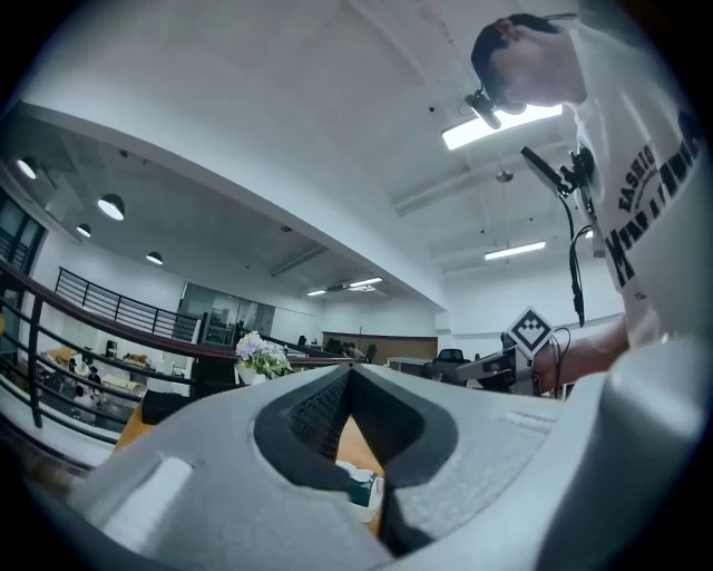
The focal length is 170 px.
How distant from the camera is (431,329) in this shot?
4.607 meters

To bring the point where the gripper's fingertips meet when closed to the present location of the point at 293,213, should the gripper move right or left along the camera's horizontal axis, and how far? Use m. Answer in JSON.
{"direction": "left", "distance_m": 0.514}

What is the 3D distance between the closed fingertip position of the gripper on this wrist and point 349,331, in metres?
6.557

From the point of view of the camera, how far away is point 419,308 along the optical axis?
5.060 metres

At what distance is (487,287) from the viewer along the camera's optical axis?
380.8 centimetres

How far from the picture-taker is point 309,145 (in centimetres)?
163.3

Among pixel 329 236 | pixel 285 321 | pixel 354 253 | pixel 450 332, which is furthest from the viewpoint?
pixel 285 321

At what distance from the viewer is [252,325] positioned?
594.3cm

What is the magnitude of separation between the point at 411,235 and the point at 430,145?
1.694m

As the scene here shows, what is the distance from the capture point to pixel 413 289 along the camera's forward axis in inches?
113.65

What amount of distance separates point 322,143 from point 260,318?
249.05 inches

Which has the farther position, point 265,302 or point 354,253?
point 265,302

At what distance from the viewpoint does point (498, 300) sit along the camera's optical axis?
11.618ft

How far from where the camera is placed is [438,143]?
1776mm

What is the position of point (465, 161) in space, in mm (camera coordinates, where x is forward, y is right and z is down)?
(1900, 1692, -1820)

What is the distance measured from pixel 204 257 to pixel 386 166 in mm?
6196

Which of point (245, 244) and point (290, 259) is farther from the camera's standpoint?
point (290, 259)

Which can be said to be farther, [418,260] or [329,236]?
[418,260]

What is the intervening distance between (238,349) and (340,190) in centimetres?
195.7

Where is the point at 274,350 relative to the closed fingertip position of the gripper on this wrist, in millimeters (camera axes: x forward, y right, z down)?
(645, -385, 278)

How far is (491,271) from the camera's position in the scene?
12.536ft

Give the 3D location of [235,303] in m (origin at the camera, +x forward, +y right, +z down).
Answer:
(5.747, -4.460, 0.797)

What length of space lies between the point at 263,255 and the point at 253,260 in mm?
724

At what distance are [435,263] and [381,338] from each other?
303.2 cm

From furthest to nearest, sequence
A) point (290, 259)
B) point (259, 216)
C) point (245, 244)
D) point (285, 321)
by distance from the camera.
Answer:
point (285, 321) > point (290, 259) > point (245, 244) > point (259, 216)

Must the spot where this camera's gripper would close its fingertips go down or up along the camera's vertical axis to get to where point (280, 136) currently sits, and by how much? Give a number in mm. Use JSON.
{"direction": "up", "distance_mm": 1599}

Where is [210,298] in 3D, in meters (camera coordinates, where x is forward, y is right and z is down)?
(5.129, -5.193, 0.554)
